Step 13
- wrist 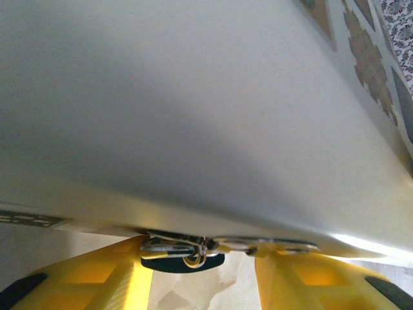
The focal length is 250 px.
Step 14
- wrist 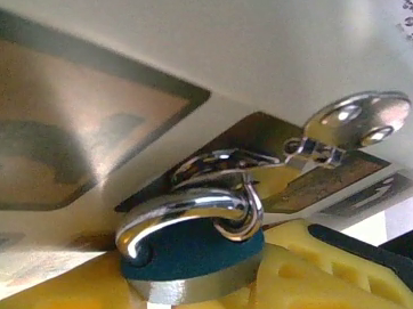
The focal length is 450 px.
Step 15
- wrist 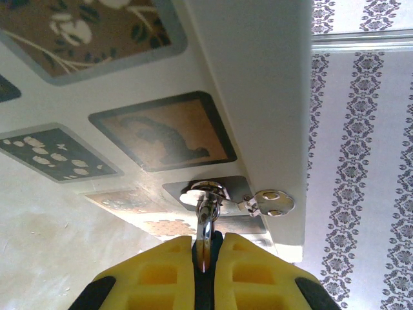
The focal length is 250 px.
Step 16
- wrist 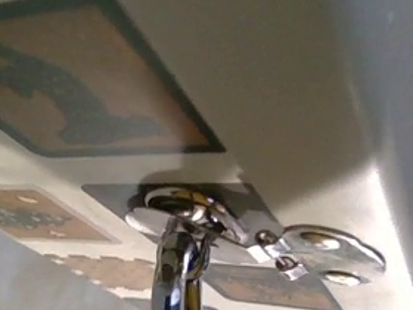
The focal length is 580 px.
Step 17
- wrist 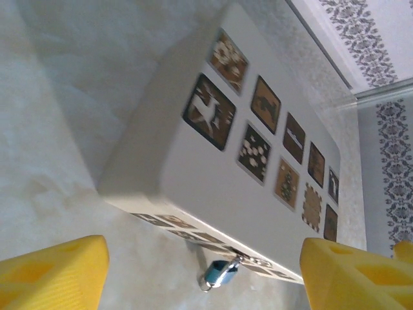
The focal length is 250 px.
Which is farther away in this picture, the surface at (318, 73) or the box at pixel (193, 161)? the surface at (318, 73)
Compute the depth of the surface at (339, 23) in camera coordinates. around 57.7 cm
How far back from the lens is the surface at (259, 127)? around 20.1 cm
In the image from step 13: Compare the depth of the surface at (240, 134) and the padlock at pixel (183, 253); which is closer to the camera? the surface at (240, 134)
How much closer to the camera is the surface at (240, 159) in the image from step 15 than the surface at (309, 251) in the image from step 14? 4.8 cm
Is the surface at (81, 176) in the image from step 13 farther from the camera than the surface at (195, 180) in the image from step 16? nope
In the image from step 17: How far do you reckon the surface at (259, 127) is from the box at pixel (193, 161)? around 7.8 cm
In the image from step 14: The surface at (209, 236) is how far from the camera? around 8.1 cm
